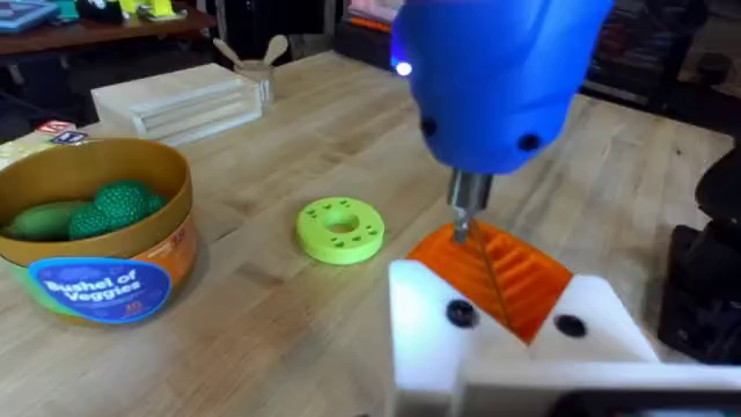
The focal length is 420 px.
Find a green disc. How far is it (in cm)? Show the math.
Pixel: (338, 221)
Edge pixels: (296, 231), (383, 231)
Apparent size = 383 - 296 = 87 px
Real size ≈ 8.5 cm
Distance from the camera = focal length × real size / apparent size = 420 × 8.5 / 87 = 41.0 cm
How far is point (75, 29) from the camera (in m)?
1.13
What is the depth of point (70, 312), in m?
0.30
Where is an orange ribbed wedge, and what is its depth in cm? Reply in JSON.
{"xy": [530, 277], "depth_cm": 13.3}
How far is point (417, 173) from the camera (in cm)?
54.8
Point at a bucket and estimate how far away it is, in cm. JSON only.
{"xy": [104, 278], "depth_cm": 28.0}
